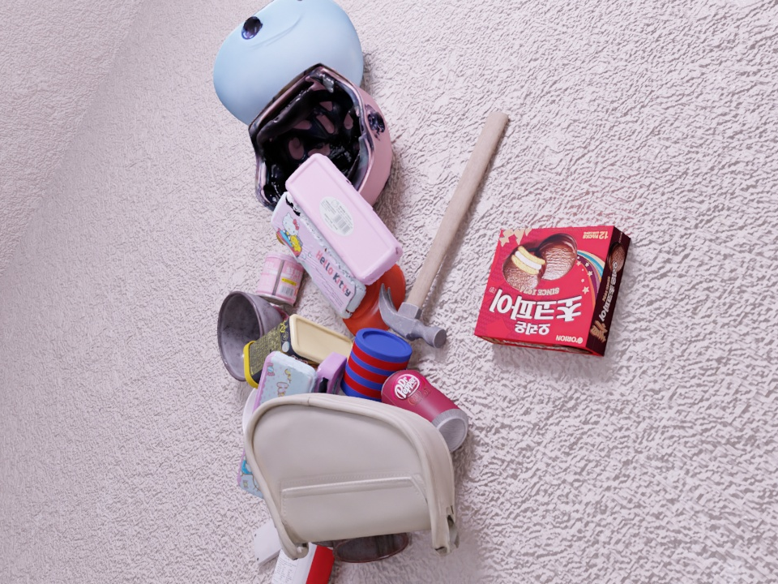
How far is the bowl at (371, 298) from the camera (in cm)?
107.0
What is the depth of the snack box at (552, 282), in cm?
83.3
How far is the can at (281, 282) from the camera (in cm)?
122.8
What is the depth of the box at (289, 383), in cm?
98.7
